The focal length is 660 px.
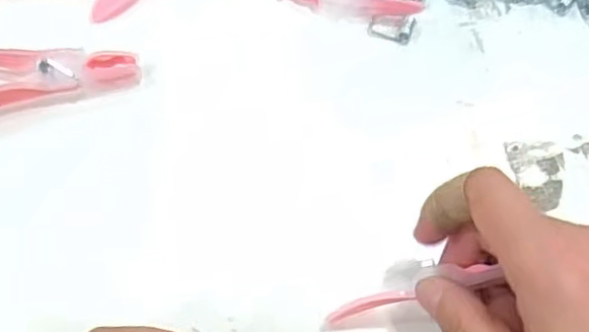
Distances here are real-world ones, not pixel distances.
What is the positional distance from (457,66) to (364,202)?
0.306ft

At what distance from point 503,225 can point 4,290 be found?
200mm

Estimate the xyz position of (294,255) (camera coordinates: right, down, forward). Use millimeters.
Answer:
(0, 39, 293)

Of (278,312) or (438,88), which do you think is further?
(438,88)

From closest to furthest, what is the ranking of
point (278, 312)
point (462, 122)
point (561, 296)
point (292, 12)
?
point (561, 296) < point (278, 312) < point (462, 122) < point (292, 12)

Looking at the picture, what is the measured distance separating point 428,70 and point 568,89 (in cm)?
7.4

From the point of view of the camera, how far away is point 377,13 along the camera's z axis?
0.358m

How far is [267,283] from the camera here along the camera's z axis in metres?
0.284

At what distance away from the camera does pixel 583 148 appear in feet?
1.047

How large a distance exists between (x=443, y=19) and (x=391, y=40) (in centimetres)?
3.5

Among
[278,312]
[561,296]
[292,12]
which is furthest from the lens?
[292,12]

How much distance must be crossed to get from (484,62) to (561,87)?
0.138ft

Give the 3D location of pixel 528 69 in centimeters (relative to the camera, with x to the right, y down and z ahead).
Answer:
(12.4, -5.1, 34.3)

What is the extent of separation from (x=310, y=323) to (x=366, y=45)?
0.505ft

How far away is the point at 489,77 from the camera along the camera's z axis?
1.112 ft

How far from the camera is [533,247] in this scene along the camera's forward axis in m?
0.211

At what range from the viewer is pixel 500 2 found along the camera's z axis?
0.365 m

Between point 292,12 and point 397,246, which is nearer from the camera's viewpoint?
point 397,246

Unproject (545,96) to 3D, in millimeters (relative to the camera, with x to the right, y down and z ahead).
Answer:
(130, -36, 335)

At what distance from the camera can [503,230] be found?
219 mm

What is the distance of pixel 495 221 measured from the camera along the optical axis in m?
0.223

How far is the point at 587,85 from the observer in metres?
0.339
